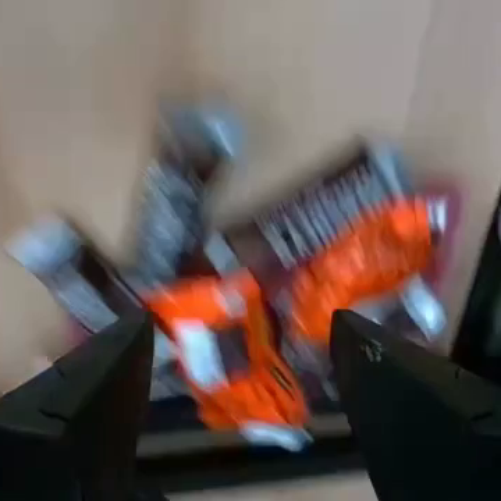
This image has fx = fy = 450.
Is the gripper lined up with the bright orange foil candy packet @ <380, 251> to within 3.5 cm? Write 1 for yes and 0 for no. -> 0
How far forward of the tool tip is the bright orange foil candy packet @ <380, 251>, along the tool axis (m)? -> About 0.072 m
